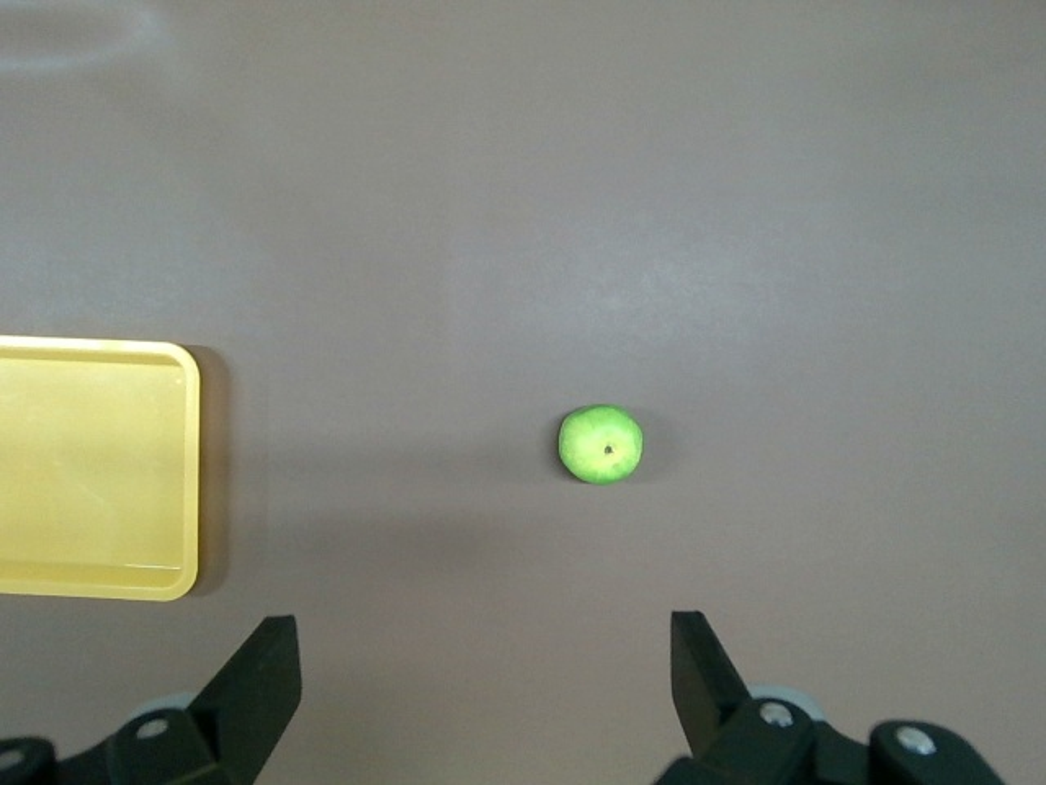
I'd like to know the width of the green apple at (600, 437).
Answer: 7.5 centimetres
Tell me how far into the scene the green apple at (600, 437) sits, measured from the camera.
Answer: 57.2 centimetres
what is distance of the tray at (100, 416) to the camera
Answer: 65.6 centimetres
